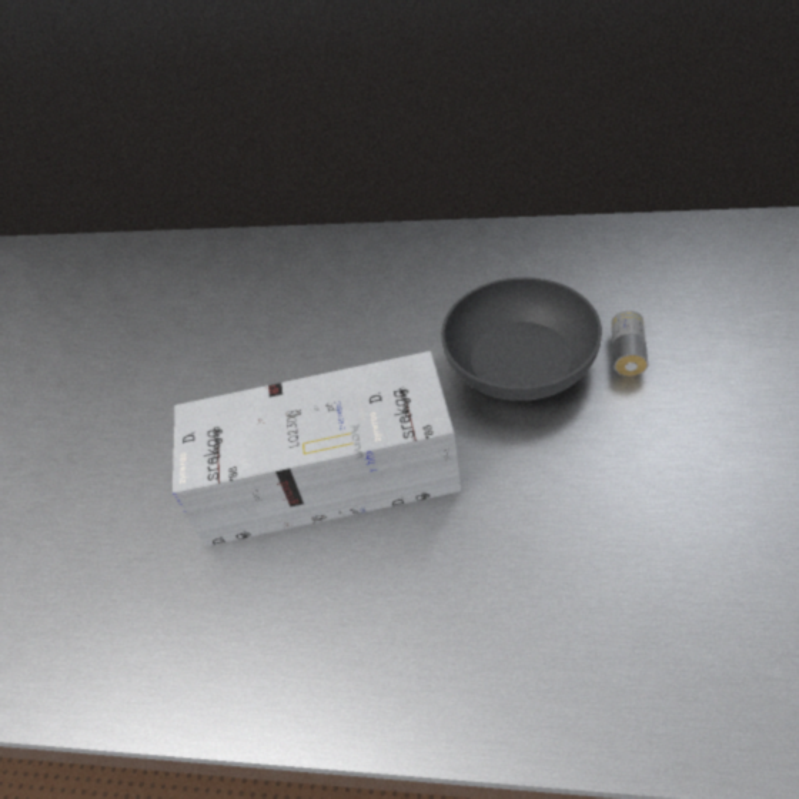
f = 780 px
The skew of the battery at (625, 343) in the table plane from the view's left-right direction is 83°.
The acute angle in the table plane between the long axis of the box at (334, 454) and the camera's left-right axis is 10°.
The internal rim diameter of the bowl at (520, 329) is 4.8 inches.
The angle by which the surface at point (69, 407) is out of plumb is 90°.
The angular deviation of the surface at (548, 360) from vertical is 90°.
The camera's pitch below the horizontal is 49°.
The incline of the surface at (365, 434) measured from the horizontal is 0°.
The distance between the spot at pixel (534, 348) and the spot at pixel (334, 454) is 8.6 inches.
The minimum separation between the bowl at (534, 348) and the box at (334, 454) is 0.9 inches.
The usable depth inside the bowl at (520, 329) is 1.2 inches.
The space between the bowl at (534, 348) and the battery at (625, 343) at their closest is 0.5 inches.
